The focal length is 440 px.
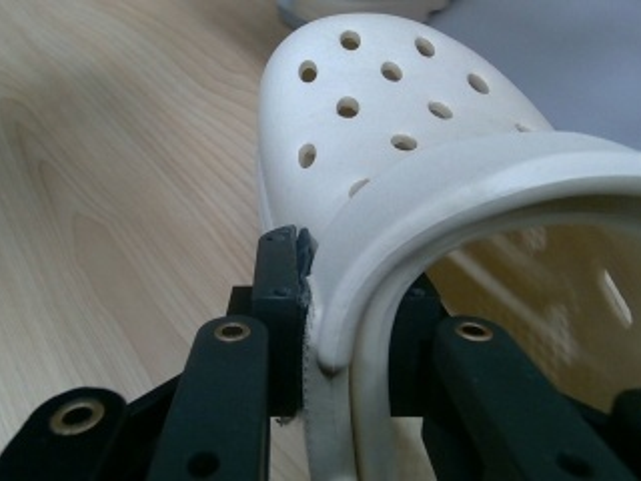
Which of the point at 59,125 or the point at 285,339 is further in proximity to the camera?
the point at 59,125

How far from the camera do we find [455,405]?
64mm

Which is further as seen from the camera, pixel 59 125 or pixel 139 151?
pixel 59 125

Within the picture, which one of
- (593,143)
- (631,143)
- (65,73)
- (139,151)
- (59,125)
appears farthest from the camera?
(65,73)

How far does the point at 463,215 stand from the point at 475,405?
0.027 meters

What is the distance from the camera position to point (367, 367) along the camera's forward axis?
7.7cm

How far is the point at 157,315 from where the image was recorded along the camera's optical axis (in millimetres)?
202

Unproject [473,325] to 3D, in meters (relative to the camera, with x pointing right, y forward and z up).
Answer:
(0.026, 0.075, -0.014)

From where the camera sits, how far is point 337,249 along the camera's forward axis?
3.03 inches

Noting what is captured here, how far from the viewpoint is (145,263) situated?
217 millimetres

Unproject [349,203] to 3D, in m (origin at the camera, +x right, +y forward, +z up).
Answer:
(0.005, 0.083, 0.007)

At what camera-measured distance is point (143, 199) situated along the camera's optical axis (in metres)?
0.236

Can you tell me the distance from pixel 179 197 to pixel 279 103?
128mm

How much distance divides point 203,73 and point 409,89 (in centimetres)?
19.9

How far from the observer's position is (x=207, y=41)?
0.289m

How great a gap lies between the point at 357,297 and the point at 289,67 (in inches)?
3.41

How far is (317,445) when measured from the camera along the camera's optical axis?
0.079 meters
